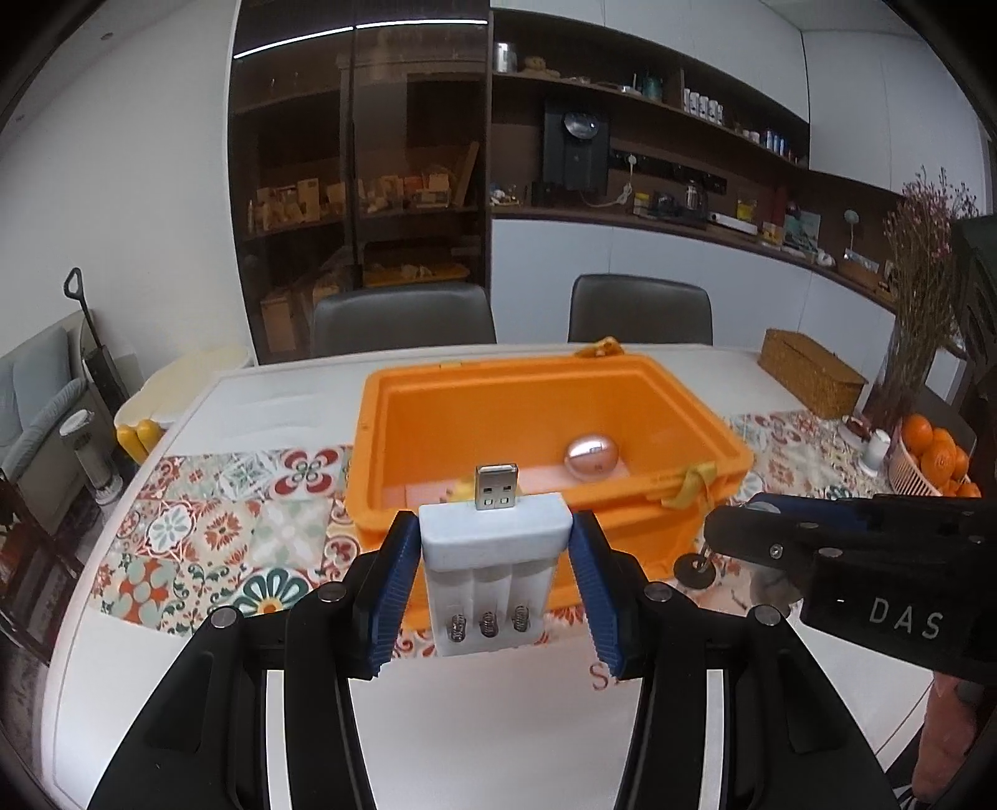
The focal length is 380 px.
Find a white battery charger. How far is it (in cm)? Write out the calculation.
Pixel: (496, 561)
Endpoints: (424, 566), (563, 550)
Apparent size = √((563 - 424)² + (566 - 550)²) = 140 px
True size ≈ 4.3 cm
Distance from the camera = focal length · true size / apparent size = 380 · 4.3 / 140 = 11.7 cm
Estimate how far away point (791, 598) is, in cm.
10.7
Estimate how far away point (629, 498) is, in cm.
23.8
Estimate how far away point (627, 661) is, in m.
0.06
